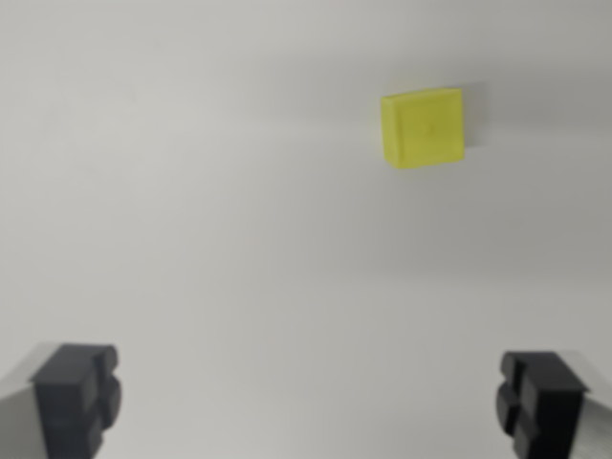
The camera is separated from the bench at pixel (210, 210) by 448 mm.
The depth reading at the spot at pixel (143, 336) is 485 mm.
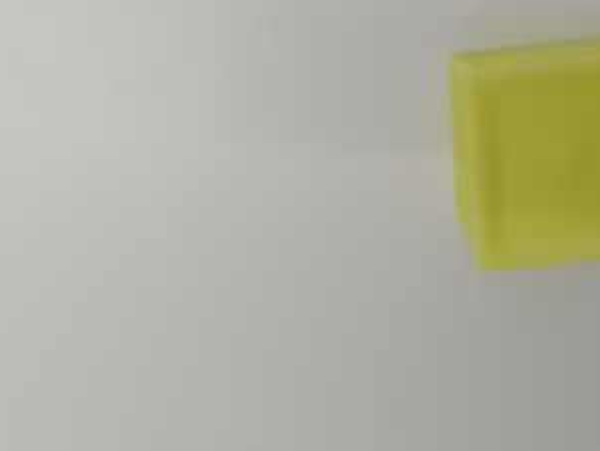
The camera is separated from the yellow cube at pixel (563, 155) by 268 mm.
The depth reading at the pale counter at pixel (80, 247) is 335 mm.
